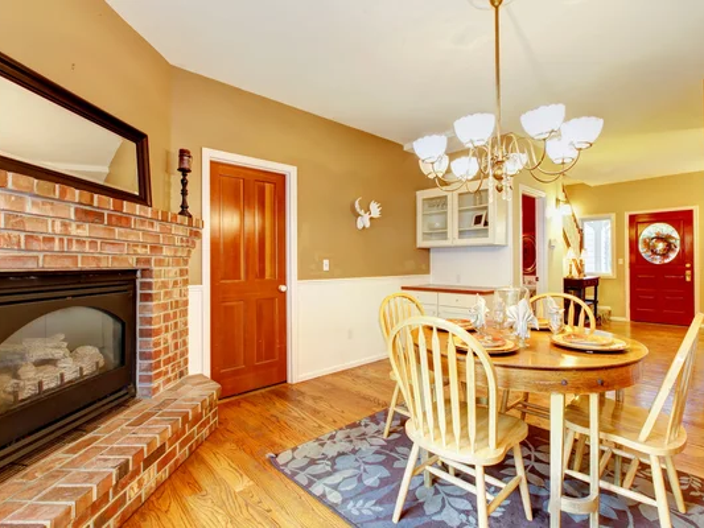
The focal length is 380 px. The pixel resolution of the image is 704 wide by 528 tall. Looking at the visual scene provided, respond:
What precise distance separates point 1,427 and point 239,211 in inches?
82.0

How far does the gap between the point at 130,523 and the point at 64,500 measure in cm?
43

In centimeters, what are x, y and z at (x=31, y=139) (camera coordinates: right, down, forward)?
(-137, -53, 169)

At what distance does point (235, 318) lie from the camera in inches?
128

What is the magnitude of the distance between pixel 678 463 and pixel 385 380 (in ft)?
7.12

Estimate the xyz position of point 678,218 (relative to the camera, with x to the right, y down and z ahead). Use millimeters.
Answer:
(5274, -736, 6006)

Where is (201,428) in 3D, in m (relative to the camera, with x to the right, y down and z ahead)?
(-0.91, 1.00, 2.36)

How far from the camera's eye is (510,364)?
1497 millimetres

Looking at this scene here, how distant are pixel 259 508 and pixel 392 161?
3743 mm

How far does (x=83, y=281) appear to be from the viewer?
1.91m

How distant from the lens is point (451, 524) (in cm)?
162

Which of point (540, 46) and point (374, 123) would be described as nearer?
point (540, 46)

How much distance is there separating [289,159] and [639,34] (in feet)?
8.87

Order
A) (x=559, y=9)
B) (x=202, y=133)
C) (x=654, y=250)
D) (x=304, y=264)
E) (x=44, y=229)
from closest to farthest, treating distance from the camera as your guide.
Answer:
(x=44, y=229) < (x=559, y=9) < (x=202, y=133) < (x=304, y=264) < (x=654, y=250)

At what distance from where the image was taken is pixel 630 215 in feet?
21.3

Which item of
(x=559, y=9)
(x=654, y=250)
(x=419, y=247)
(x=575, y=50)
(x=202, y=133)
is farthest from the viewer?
(x=654, y=250)

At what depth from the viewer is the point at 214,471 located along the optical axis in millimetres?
2084

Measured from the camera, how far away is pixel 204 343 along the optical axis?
9.85 ft

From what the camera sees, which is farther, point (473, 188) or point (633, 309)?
point (633, 309)

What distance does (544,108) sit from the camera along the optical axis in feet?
5.79

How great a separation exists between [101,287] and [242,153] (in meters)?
1.62

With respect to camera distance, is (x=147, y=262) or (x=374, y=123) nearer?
(x=147, y=262)

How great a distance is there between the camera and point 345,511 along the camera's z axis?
173 cm
